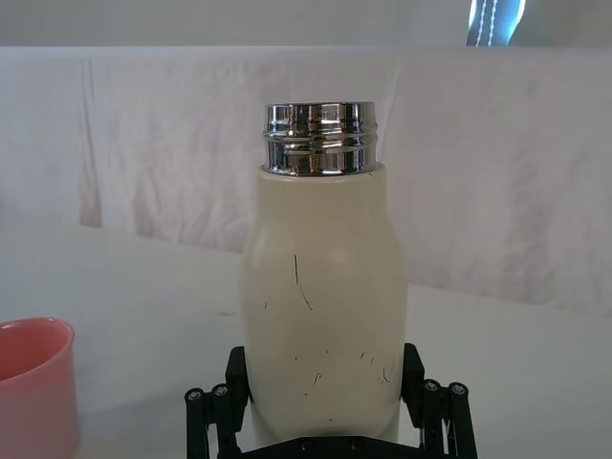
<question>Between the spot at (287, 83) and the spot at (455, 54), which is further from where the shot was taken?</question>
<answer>spot at (287, 83)</answer>
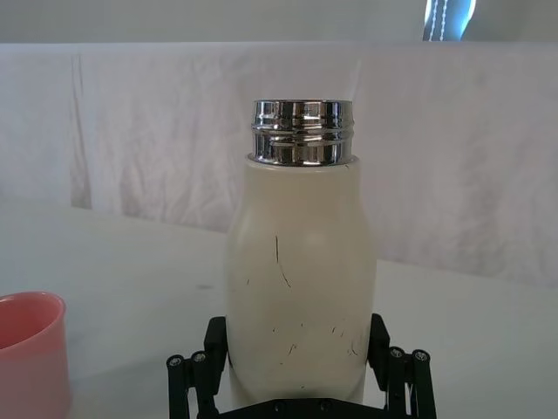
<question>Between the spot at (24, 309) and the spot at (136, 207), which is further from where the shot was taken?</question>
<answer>spot at (136, 207)</answer>
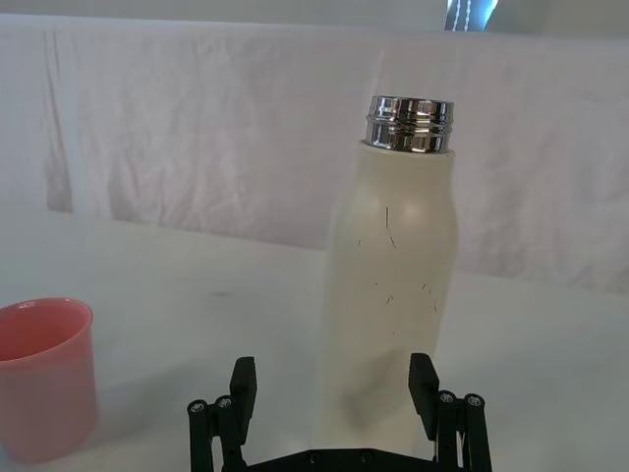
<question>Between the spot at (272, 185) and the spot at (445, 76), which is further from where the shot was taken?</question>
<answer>spot at (272, 185)</answer>
